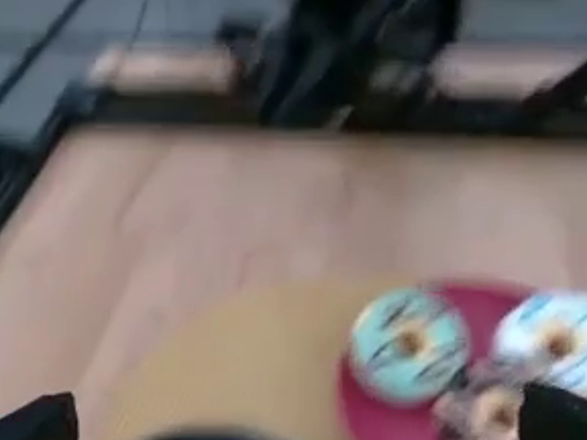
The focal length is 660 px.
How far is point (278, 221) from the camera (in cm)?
64.2
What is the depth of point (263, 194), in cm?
67.1
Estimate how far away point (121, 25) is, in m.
2.756
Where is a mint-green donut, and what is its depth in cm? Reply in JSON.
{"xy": [410, 347], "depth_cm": 47.4}
